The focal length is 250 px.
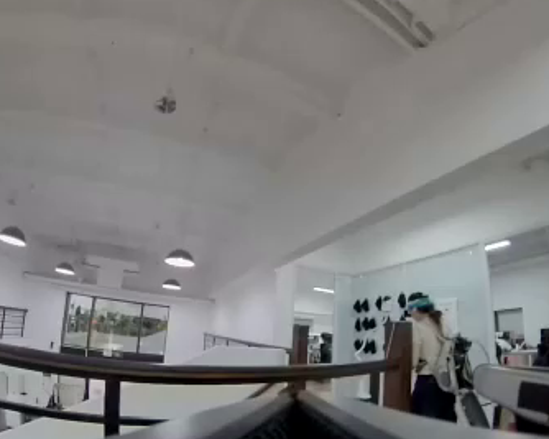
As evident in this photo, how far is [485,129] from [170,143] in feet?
10.867

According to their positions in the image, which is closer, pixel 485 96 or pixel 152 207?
pixel 485 96

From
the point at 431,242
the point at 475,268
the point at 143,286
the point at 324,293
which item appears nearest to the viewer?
the point at 475,268

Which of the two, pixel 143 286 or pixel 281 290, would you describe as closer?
pixel 281 290

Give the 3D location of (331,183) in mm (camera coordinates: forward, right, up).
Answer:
(2546, 578, 382)

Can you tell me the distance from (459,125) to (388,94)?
2.950 ft

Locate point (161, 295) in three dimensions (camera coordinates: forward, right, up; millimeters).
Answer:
(5936, -2970, -1876)

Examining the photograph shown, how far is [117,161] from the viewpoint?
3367 mm

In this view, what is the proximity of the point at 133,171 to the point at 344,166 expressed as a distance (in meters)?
3.028

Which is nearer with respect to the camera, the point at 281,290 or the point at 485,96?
the point at 485,96

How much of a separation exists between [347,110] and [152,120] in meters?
2.258

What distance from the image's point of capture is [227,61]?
232.7 cm

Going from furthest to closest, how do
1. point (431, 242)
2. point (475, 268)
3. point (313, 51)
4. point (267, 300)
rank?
point (267, 300), point (431, 242), point (475, 268), point (313, 51)

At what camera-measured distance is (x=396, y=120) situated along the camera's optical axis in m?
1.941

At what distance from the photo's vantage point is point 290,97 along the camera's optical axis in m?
2.703

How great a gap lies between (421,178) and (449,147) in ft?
0.914

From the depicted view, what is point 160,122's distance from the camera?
2.910 meters

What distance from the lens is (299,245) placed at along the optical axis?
2759 millimetres

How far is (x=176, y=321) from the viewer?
18.756ft

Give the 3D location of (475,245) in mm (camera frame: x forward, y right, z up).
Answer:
(2728, 2672, -229)

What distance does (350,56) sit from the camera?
2.258m

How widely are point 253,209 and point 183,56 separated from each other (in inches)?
102.37

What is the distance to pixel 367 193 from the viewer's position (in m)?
2.032
